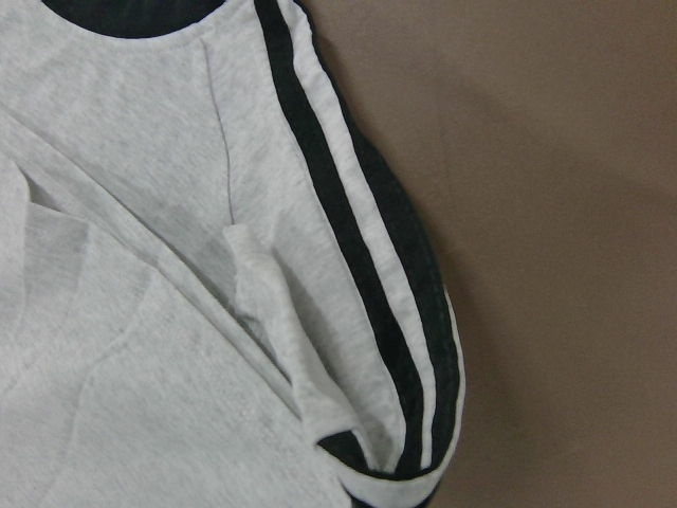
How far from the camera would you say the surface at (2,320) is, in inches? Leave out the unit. 10.4
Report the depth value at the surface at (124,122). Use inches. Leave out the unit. 9.1
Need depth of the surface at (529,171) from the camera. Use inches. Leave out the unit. 7.3
